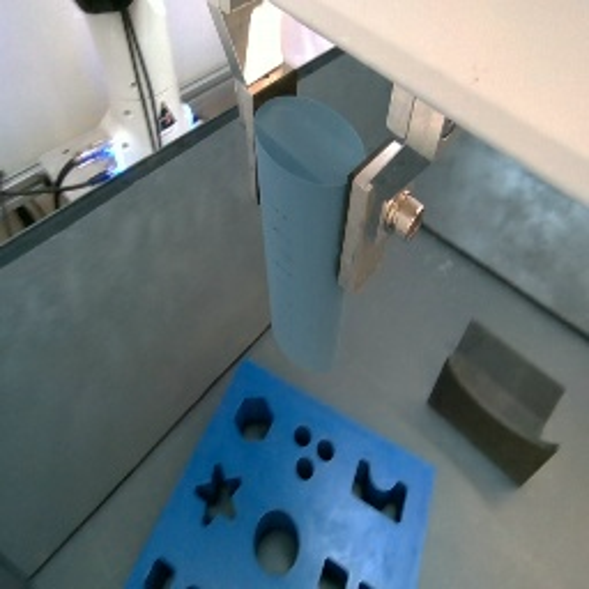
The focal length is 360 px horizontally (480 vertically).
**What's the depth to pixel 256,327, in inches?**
Its depth is about 19.7 in.

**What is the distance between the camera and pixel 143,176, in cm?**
It's roughly 42.5 cm from the lens.

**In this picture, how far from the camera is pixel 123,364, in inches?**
Estimated at 16.0 in.

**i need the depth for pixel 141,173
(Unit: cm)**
Approximately 42.4 cm.

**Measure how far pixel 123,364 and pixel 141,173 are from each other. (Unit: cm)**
Around 16.9 cm, point to point.

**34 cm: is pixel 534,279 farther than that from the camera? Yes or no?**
Yes.

